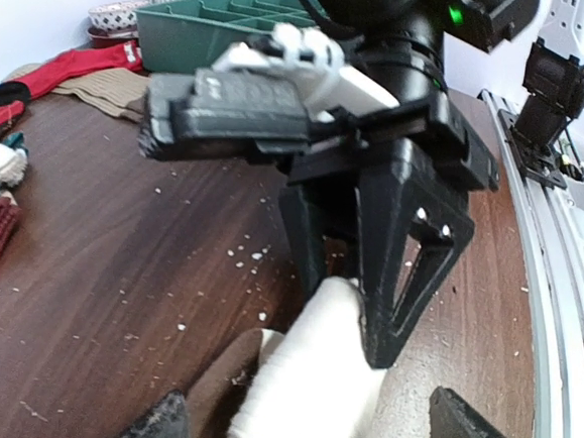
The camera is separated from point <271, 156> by 10.8 cm.
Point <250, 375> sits 14.1 cm from the camera.
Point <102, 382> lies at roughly 12.9 cm from the camera.
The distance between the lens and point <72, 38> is 48.5 cm.
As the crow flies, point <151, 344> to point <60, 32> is 61.2 cm.
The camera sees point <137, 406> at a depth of 12.4 cm.
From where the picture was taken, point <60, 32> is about 45.3 cm away.
